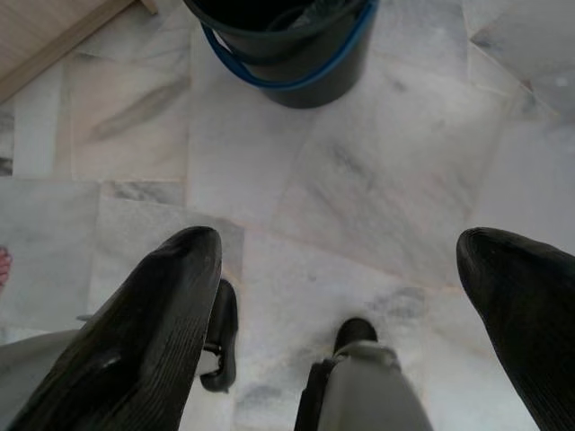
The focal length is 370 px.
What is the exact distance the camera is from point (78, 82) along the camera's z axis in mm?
803

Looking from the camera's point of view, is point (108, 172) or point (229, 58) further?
point (108, 172)

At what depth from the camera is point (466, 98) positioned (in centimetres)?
64.6

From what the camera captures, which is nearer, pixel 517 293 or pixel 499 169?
pixel 517 293

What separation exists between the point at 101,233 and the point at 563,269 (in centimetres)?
82.1

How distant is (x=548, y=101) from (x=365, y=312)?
1.596ft

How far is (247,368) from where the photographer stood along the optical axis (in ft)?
2.210

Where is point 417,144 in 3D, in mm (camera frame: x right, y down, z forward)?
(239, -118, 654)

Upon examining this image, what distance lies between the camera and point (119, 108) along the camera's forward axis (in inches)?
30.48

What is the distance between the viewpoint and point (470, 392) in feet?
1.979

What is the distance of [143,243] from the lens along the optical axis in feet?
2.429

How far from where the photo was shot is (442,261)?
24.69 inches

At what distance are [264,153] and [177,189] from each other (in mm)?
193

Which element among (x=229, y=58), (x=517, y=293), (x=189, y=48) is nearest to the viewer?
(x=517, y=293)

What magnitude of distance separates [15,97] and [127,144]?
12.59 inches

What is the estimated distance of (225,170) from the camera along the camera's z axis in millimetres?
716

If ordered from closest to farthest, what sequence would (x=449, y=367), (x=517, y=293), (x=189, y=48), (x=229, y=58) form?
(x=517, y=293), (x=229, y=58), (x=449, y=367), (x=189, y=48)

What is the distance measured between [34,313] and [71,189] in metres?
0.283

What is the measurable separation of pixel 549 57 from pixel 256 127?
0.533 meters

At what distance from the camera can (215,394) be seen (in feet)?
2.237

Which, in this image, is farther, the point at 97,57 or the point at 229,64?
the point at 97,57

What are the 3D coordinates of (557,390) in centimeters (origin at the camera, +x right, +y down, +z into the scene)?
(5.0, 3.3, 6.6)

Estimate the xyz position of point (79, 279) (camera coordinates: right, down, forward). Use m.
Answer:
(-0.435, 0.149, 0.765)
